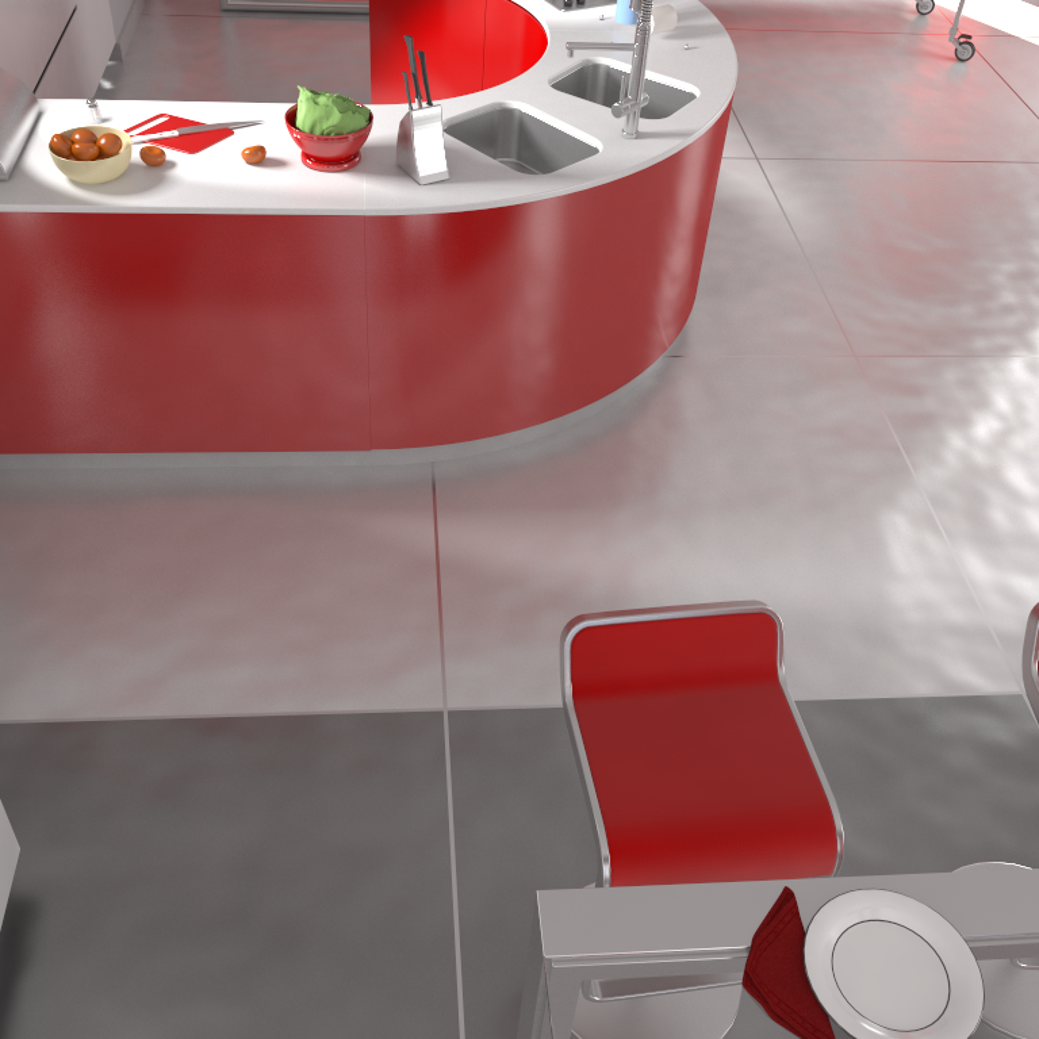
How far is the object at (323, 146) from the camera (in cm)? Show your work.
Edges: (285, 120), (373, 120)
Actual span: about 23.2 cm
Span in the image = 373 - 285 = 88 px
Focal length: about 1200 px
Distance from the camera = focal length * actual span / span in the image = 1200 * 23.2 / 88 = 316.4 cm
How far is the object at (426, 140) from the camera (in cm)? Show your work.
Edges: (416, 108), (424, 184)
Actual span: about 19.8 cm
Span in the image = sqrt((424 - 416)^2 + (184 - 108)^2) = 76 px
Distance from the camera = focal length * actual span / span in the image = 1200 * 19.8 / 76 = 312.6 cm
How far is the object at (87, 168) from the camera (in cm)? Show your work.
Edges: (51, 155), (131, 155)
Actual span: about 20.2 cm
Span in the image = 131 - 51 = 80 px
Distance from the camera = focal length * actual span / span in the image = 1200 * 20.2 / 80 = 303.0 cm
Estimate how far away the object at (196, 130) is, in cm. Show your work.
Edges: (133, 139), (261, 119)
Actual span: about 35.1 cm
Span in the image = sqrt((261 - 133)^2 + (139 - 119)^2) = 130 px
Distance from the camera = focal length * actual span / span in the image = 1200 * 35.1 / 130 = 324.0 cm
